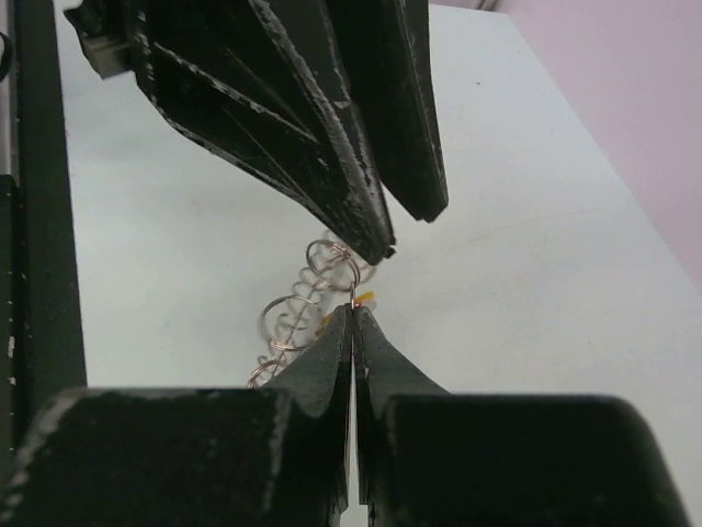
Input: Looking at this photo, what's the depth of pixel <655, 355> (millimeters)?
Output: Approx. 488 mm
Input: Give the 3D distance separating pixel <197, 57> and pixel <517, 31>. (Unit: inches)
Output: Approx. 31.4 in
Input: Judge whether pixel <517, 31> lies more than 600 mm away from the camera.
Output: Yes
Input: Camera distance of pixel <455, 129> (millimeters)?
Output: Approx. 574 mm
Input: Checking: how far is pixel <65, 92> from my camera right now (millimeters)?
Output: Approx. 414 mm
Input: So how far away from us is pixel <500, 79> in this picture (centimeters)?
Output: Approx. 66.5 cm
